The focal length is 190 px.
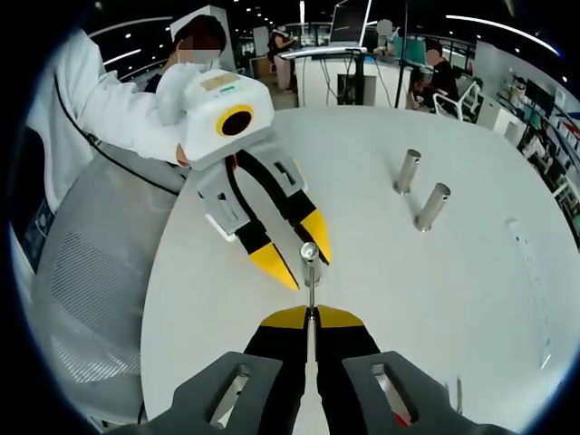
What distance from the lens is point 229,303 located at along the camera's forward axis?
17.5 centimetres

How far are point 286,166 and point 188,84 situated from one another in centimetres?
10.8

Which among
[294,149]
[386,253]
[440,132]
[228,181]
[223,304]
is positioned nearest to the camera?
[228,181]

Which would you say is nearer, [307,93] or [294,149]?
[294,149]

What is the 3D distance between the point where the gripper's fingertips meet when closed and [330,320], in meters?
0.04

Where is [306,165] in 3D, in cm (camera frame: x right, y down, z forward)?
(0.8, -8.9, 29.8)

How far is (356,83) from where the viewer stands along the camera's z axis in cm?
64.8

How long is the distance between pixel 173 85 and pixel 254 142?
0.288ft

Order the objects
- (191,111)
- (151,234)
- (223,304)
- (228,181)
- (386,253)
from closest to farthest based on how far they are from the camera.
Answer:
(191,111), (228,181), (223,304), (386,253), (151,234)

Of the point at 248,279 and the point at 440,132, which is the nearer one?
the point at 248,279

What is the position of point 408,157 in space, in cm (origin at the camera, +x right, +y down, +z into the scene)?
(13.5, -8.1, 20.6)

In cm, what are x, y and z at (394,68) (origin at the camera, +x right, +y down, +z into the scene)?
(89.4, -147.6, 123.9)

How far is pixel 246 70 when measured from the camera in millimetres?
3436

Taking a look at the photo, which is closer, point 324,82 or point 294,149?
point 294,149

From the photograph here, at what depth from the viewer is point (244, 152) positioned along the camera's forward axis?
0.508ft

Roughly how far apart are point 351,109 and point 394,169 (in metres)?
0.28

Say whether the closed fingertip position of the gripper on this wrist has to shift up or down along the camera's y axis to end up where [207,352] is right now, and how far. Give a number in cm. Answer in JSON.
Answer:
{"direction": "down", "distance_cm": 7.0}

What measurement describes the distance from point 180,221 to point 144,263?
99 millimetres

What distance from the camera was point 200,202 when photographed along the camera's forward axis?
0.27 meters

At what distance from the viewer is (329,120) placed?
402mm

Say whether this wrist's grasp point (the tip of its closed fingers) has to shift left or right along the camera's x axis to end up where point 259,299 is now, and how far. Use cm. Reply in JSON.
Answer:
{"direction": "left", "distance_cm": 4.6}

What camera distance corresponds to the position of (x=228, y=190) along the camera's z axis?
0.15 metres

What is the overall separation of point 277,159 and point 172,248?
0.630 feet

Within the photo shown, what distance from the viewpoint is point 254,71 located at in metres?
3.52

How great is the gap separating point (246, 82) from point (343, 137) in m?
0.29

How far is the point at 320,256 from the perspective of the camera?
0.552 feet

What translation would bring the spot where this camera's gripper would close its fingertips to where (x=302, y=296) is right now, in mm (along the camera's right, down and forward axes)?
(-4, 12, 50)
